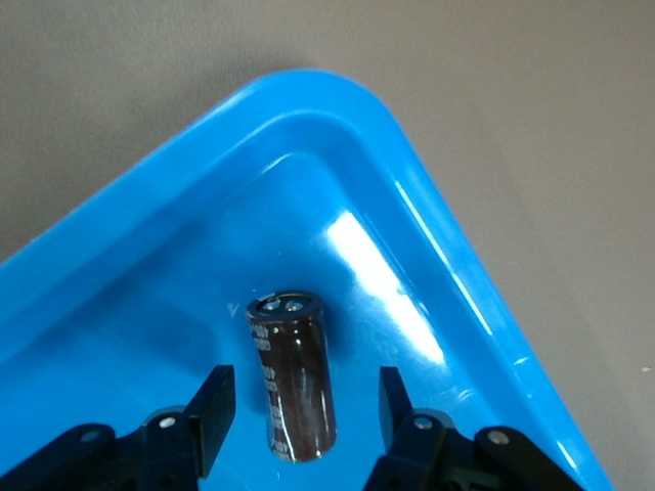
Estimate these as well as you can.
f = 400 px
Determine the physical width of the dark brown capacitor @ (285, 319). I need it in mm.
24 mm
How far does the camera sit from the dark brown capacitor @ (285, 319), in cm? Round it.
14 cm
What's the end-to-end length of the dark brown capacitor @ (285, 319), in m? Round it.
0.07 m
